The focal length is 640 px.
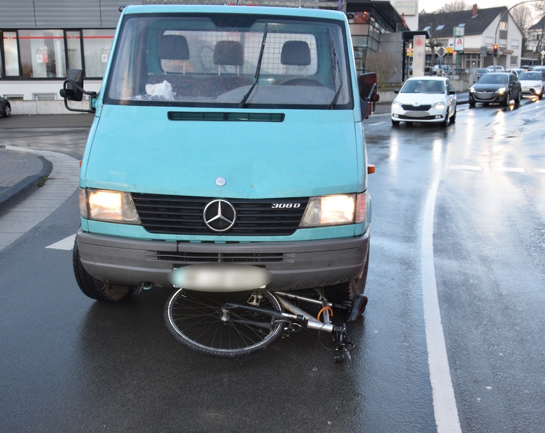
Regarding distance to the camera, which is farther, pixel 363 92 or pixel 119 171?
pixel 363 92

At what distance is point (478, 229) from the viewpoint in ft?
25.7

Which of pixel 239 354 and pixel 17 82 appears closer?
pixel 239 354

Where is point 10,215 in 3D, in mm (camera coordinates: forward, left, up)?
(8492, 3490, 10)

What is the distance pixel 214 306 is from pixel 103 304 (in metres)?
1.04

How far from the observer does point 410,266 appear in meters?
6.23

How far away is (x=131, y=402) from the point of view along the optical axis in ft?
11.8

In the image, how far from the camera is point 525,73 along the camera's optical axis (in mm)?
44594

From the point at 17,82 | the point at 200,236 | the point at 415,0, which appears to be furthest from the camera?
the point at 415,0

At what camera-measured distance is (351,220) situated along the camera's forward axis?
418cm

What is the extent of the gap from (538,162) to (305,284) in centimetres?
1142

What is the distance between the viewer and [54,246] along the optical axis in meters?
6.93

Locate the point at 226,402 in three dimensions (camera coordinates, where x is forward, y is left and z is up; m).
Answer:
(3.61, 0.26, -1.06)

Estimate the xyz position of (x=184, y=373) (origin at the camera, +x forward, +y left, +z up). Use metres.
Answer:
(3.97, 0.55, -0.98)

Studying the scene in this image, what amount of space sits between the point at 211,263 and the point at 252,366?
0.73 metres

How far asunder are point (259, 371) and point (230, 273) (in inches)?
25.5

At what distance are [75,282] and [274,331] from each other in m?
2.34

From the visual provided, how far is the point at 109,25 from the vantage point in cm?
3005

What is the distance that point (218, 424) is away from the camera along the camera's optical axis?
3381mm

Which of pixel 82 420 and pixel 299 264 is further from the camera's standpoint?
pixel 299 264

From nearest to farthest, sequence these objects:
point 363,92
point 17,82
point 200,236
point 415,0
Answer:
point 200,236
point 363,92
point 17,82
point 415,0

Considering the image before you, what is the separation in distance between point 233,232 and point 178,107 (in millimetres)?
1220

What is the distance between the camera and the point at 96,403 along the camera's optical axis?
141 inches
